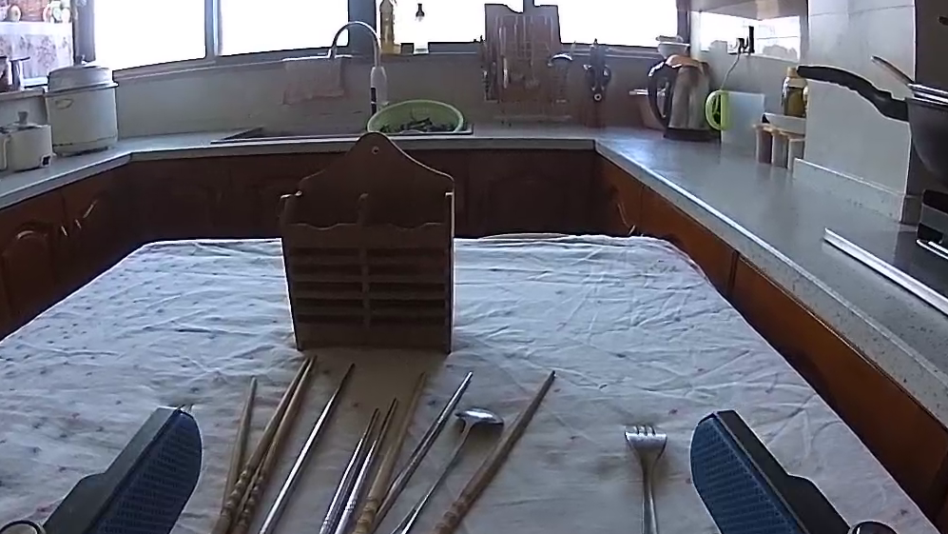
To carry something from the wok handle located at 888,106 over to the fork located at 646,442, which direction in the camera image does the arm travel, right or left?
left
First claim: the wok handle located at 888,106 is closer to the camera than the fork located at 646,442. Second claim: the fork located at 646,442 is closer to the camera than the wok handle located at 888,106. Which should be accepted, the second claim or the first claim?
the second claim
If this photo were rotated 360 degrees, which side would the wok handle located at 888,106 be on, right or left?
right
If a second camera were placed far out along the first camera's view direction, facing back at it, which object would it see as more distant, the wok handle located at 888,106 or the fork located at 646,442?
the fork
